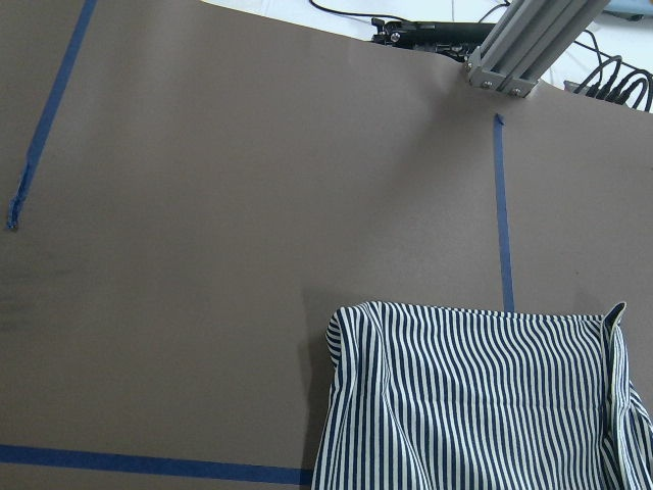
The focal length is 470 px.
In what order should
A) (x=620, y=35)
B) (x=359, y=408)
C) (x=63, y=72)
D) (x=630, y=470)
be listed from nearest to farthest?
(x=359, y=408), (x=630, y=470), (x=63, y=72), (x=620, y=35)

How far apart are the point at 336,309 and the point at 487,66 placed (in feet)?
0.931

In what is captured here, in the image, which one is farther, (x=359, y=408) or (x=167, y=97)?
(x=167, y=97)

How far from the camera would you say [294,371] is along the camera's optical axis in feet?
1.148

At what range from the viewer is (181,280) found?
0.354 m

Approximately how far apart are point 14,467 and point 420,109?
429 mm

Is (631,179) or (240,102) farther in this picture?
(631,179)

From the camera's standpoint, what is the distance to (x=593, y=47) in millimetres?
715

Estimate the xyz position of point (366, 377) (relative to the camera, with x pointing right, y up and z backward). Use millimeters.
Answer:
(29, -93, -342)

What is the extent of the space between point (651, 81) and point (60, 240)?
2.278 feet

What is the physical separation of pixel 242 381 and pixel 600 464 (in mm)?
283

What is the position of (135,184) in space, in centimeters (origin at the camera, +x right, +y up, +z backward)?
(-15.1, 5.0, -37.3)

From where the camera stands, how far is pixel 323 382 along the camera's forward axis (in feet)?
1.157

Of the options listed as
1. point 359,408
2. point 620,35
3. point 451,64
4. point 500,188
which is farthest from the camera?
point 620,35

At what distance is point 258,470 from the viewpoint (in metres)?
0.320

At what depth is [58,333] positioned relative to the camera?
0.323 m

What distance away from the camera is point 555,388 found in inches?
14.90

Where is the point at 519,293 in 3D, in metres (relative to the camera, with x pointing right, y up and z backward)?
(0.168, -0.040, -0.415)

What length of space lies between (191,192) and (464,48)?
1.333 feet

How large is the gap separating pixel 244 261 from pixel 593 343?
11.77 inches

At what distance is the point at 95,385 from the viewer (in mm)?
317

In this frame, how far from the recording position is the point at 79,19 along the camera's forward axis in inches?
16.36

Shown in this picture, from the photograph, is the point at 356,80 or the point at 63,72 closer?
the point at 63,72
